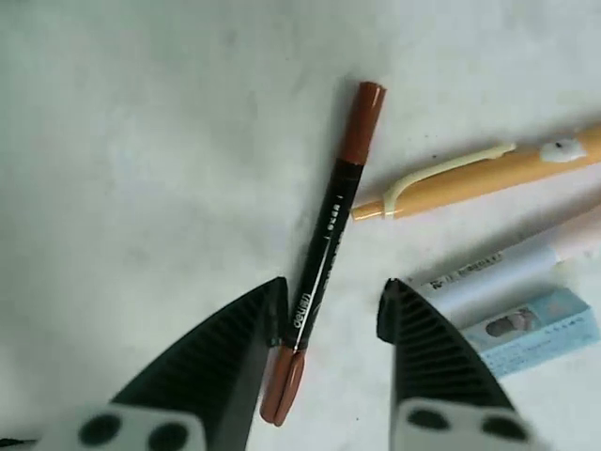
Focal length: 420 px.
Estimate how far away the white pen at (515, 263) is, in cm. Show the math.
Actual span ≈ 1.4 cm
Opposite edges: (508, 248), (523, 280)
Apparent span = √((523 - 508)² + (280 - 248)²) = 35 px
Depth = focal length · actual span / apparent span = 420 · 1.4 / 35 = 16.8 cm
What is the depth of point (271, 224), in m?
0.161
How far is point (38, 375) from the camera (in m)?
0.187
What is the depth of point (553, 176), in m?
0.155
